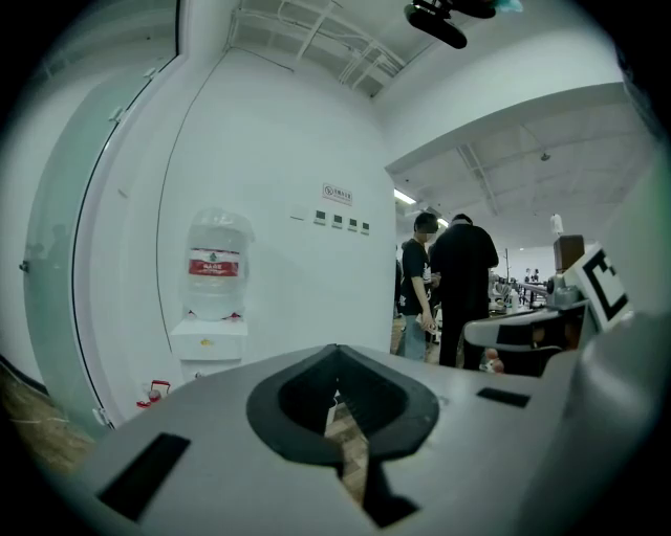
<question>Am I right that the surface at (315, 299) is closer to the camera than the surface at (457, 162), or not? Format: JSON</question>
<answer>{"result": true}</answer>
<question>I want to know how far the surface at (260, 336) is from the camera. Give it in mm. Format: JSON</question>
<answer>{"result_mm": 826}</answer>
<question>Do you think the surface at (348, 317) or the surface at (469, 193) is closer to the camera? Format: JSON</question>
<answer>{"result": "surface at (348, 317)"}</answer>
